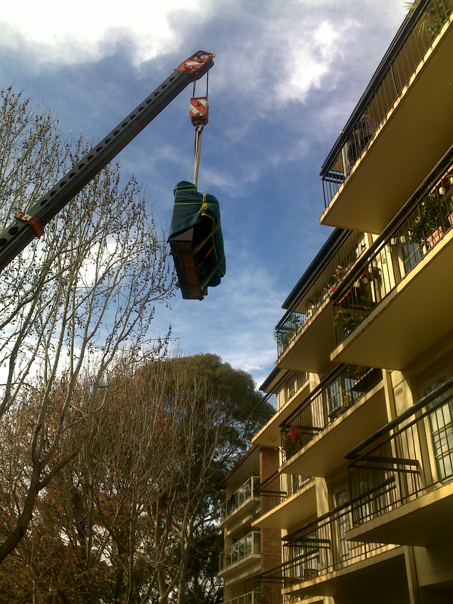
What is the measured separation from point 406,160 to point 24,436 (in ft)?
42.1

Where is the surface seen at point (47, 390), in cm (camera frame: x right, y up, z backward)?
(-325, -161, -979)

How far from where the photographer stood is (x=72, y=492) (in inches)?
634

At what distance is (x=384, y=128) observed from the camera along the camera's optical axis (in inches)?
398

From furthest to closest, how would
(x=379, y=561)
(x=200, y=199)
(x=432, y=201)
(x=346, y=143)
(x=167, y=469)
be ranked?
(x=167, y=469) > (x=346, y=143) > (x=379, y=561) > (x=432, y=201) > (x=200, y=199)

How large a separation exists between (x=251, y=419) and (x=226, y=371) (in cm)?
339

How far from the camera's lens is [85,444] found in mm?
16047

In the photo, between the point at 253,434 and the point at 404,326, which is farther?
the point at 253,434

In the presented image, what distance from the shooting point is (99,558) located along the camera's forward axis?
49.8ft

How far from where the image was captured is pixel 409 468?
8969 mm

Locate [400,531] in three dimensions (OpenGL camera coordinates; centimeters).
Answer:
(264, -349, -818)

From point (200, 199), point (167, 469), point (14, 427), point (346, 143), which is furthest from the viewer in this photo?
point (167, 469)

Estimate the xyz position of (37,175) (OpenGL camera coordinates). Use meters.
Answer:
(-3.95, 2.63, -11.20)

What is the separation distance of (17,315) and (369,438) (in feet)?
22.2

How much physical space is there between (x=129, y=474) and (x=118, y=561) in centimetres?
244

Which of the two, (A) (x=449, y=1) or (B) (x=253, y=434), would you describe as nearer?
(A) (x=449, y=1)

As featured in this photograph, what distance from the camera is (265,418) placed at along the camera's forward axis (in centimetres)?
3181

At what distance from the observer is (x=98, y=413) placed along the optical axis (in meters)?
17.8

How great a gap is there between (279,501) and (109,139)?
701 inches

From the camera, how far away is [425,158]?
420 inches

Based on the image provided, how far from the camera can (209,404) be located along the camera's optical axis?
28109 millimetres

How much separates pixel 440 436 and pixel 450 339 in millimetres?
1679

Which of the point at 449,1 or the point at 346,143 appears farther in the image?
the point at 346,143
